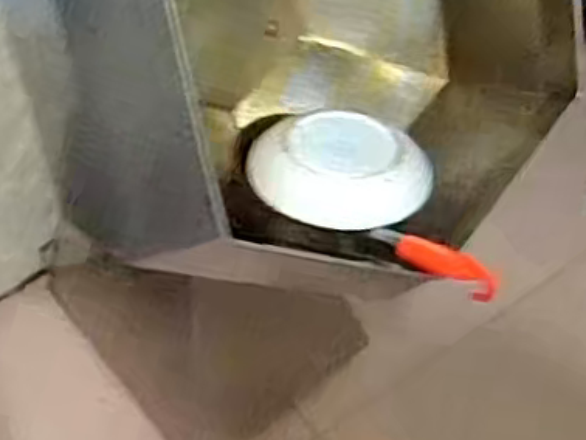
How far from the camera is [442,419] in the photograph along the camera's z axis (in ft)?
5.707

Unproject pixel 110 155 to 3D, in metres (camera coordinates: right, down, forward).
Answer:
(-0.177, -0.063, 0.903)

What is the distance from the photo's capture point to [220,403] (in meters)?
1.634

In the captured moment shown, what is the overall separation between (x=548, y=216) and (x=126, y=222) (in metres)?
1.123

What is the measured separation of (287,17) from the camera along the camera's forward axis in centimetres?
107.8

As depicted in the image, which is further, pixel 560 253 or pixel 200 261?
pixel 560 253

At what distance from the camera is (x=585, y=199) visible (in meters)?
1.847

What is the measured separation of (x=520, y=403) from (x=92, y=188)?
112.9 centimetres

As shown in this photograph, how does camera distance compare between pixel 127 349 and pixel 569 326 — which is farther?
pixel 569 326

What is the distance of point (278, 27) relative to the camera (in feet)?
3.537

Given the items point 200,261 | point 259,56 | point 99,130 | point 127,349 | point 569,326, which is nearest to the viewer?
point 200,261

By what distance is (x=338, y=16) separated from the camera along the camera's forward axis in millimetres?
1093

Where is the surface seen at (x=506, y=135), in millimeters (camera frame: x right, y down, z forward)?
(246, -97, 1039)

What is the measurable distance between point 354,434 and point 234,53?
0.894 meters

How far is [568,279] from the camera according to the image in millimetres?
1817

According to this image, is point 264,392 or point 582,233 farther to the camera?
point 582,233

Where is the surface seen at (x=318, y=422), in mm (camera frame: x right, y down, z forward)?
(48, 373, 1689)

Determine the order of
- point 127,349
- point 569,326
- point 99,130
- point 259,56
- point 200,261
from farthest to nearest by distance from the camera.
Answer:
point 569,326 → point 127,349 → point 259,56 → point 99,130 → point 200,261

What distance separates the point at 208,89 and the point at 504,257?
95.5cm

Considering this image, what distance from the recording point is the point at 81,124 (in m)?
0.882

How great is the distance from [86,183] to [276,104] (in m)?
0.270

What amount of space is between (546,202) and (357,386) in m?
0.544

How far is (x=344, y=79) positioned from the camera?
1.101 metres
